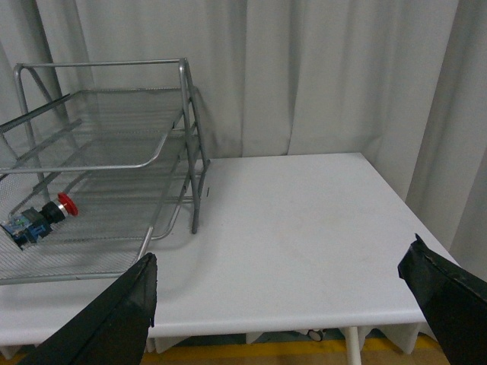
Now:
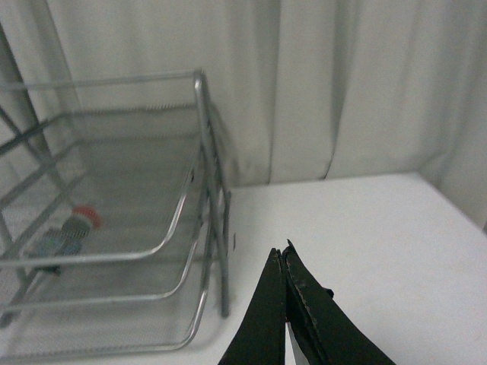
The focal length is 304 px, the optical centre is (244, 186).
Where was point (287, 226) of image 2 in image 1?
[251, 184]
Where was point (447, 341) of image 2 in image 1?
[344, 248]
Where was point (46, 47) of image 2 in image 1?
[73, 39]
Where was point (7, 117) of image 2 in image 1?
[43, 87]
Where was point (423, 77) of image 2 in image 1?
[357, 74]
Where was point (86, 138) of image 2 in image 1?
[97, 111]
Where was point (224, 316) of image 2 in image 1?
[193, 233]
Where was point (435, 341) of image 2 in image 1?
[336, 249]
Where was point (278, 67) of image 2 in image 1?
[246, 62]
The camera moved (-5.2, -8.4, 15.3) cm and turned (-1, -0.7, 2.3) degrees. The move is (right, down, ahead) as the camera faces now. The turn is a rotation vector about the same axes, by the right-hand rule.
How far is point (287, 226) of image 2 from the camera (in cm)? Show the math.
Same point in image 1: (251, 184)
Lens distortion: small
Without the rotation = (251, 184) rotated by (1, 0.7, -2.3) degrees = (255, 178)
Disparity in y = 178 - 226 = -48 px
Pixels from centre = 178 - 186 = -8 px
Depth = (focal length * move down - pixels from centre * move ahead) / disparity = (304 * (-8.4) - (-8) * 15.3) / (-48) = (-2553.6 - (-122.4)) / (-48) = -2431.2 / (-48) = 50.6 cm
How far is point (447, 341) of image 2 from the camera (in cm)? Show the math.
Same point in image 1: (344, 248)
Lens distortion: small
Without the rotation = (344, 248) rotated by (1, 0.7, -2.3) degrees = (350, 239)
Disparity in y = 239 - 341 = -102 px
Pixels from centre = 239 - 186 = 53 px
Depth = (focal length * move down - pixels from centre * move ahead) / disparity = (304 * (-8.4) - 53 * 15.3) / (-102) = (-2553.6 - 810.9) / (-102) = -3364.5 / (-102) = 33.0 cm
